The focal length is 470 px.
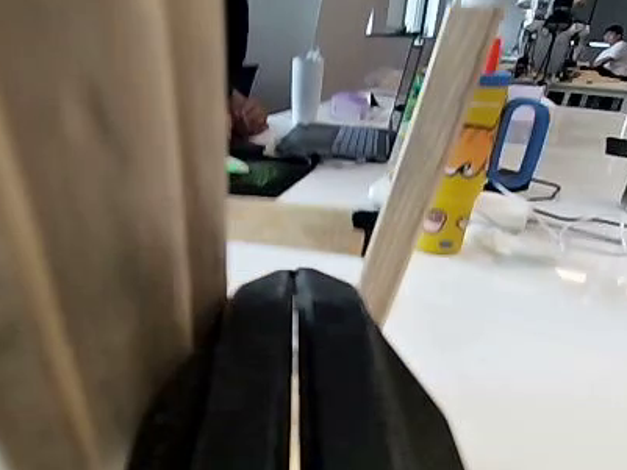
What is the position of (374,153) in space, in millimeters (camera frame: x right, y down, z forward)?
(120, -160, 969)

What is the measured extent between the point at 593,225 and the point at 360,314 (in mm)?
721

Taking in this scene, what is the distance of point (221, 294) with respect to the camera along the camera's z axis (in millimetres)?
82

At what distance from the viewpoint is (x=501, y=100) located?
497 millimetres

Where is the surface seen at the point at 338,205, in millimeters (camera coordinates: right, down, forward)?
(36, -43, 703)

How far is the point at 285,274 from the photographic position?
9.1 centimetres

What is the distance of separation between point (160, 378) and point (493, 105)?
49.5 centimetres

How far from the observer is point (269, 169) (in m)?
0.842

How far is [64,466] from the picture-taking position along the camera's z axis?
0.062 m

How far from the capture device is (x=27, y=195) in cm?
5.5

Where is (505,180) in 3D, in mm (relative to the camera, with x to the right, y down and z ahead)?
(218, -61, 566)

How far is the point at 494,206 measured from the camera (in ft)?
2.139

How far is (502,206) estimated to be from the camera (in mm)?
656

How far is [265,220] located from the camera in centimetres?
61.8

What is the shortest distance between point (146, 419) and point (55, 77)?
0.142ft

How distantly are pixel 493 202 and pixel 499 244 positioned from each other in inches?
3.30

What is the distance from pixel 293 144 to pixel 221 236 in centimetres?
93.2
